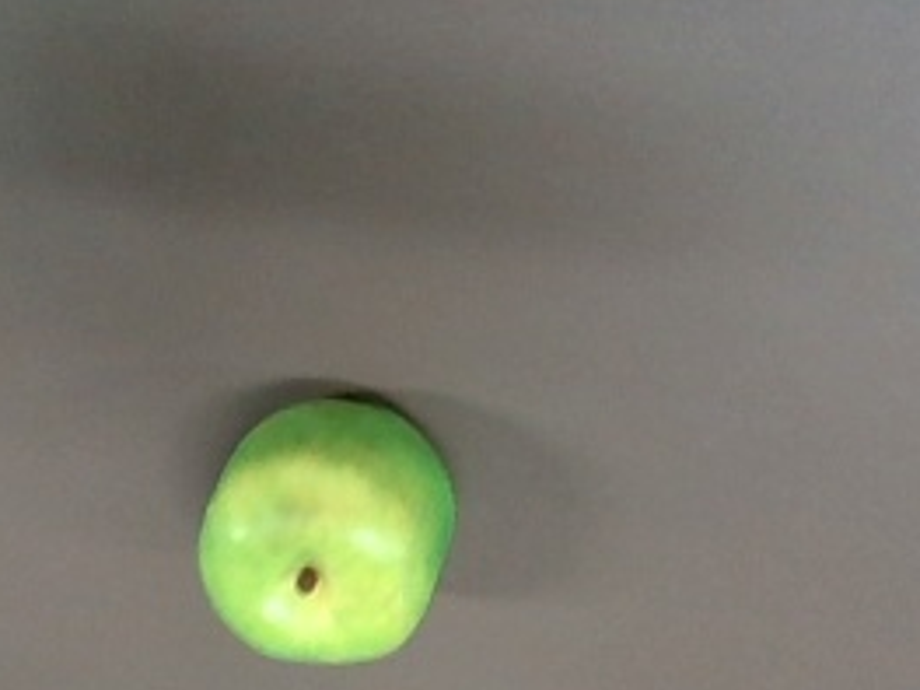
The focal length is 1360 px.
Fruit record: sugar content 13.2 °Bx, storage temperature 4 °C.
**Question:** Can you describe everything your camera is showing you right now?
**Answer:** I see a single green apple with a yellowish top and a short brown stem, in the lower left part of the view. It rests on a plain grey surface, with soft shadows around it and across the upper part of the view. Nothing else is in view.

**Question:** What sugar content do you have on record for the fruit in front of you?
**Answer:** 13.2 °Bx

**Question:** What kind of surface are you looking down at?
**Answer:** A plain, smooth grey surface

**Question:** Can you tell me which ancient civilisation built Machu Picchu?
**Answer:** Machu Picchu was built by the Inca in the 15th century.

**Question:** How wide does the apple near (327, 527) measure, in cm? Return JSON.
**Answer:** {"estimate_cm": 7.7}

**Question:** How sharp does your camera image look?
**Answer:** Somewhat soft and slightly blurry

